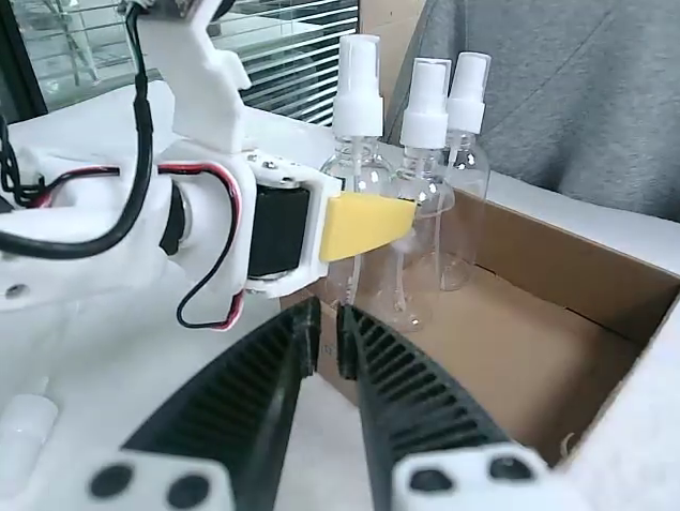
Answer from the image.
1. Estimate the distance between the camera and the surface at (136, 349). Report lengths in millimeters.
302 mm
2. Which one is closer up, the surface at (92, 183) or the surface at (291, 174)?
the surface at (92, 183)
3. Which would the camera see as farther away: the surface at (586, 131) or the surface at (71, 378)?
the surface at (586, 131)
